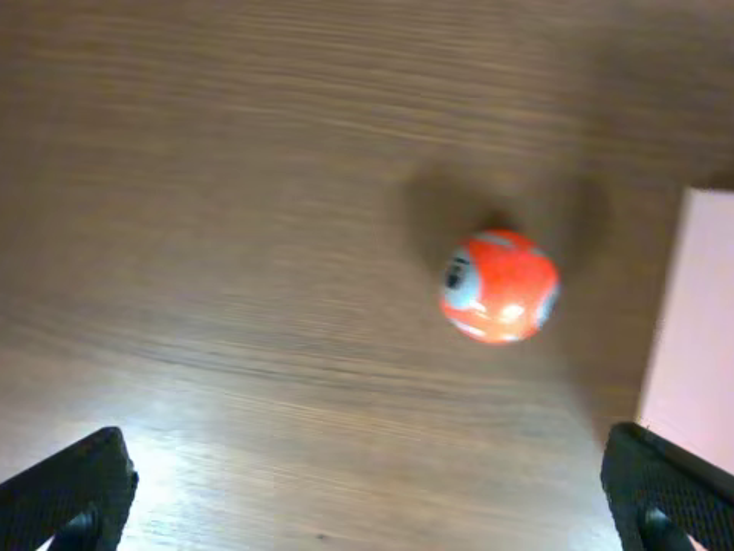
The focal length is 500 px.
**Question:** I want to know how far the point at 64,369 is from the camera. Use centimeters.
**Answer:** Around 35.5cm

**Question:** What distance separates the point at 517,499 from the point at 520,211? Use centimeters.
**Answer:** Around 18.6cm

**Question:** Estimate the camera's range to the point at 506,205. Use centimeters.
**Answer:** Around 28.8cm

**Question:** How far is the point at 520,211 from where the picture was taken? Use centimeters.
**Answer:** Around 28.7cm

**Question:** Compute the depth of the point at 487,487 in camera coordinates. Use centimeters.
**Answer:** Around 32.2cm

